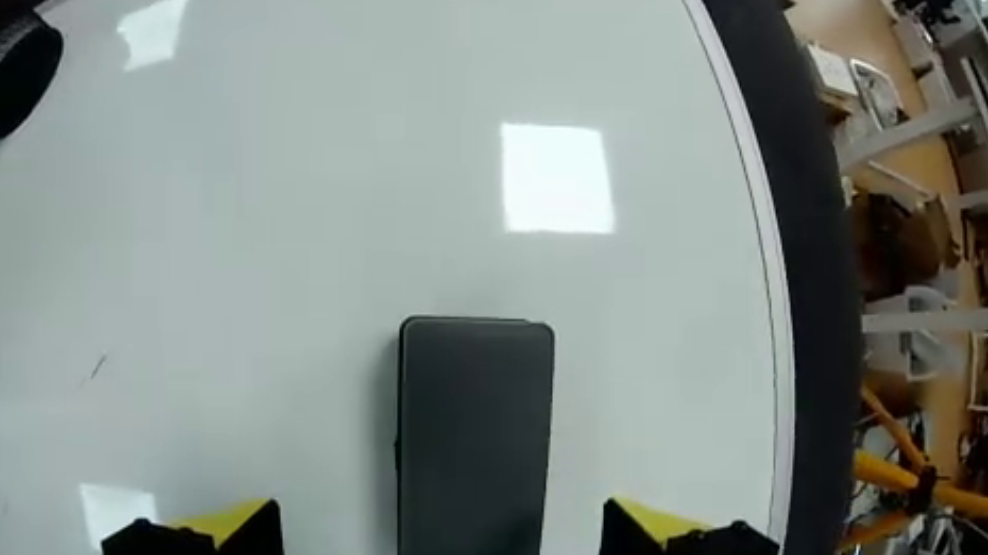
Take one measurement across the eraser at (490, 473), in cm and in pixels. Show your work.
Real size ≈ 4.7 cm
Edges: (397, 472), (546, 475)
Apparent size = √((546 − 397)² + (475 − 472)²) = 149 px
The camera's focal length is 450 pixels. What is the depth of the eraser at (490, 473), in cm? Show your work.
Depth = focal length × real size / apparent size = 450 × 4.7 / 149 = 14.2 cm
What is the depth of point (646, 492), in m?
0.179
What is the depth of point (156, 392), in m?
0.167
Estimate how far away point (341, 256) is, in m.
0.170
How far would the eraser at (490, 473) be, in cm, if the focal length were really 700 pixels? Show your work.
Depth = focal length × real size / apparent size = 700 × 4.7 / 149 = 22.1 cm
